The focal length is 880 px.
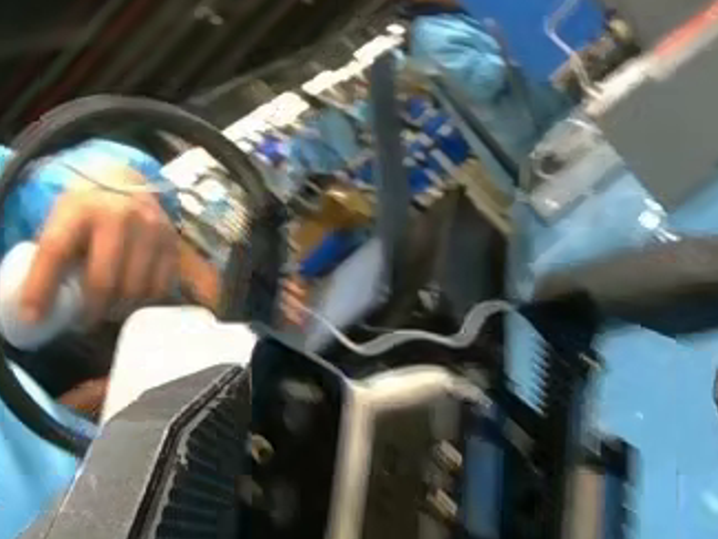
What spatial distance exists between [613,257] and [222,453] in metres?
0.108

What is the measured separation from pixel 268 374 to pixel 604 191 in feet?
2.701

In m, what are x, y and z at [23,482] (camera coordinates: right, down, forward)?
(-0.207, 0.132, 0.533)

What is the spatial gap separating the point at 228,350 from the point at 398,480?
1.87 inches

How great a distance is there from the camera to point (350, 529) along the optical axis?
0.167 meters

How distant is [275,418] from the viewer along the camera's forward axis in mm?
161

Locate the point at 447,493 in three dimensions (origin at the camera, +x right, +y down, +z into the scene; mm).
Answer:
(18, 45, 172)

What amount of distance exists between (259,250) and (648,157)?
622 millimetres

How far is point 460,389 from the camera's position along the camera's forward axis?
0.188m

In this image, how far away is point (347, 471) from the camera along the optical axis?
0.553ft

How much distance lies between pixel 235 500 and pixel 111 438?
0.021 meters

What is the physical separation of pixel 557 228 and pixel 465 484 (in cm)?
79.4

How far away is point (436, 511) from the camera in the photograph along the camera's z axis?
171 millimetres

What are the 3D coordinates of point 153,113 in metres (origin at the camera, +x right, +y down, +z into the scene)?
(-0.046, -0.035, 0.197)

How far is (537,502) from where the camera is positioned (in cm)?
18.2

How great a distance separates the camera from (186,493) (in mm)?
78

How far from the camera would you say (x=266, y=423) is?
160 millimetres

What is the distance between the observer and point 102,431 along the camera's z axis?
3.29 inches
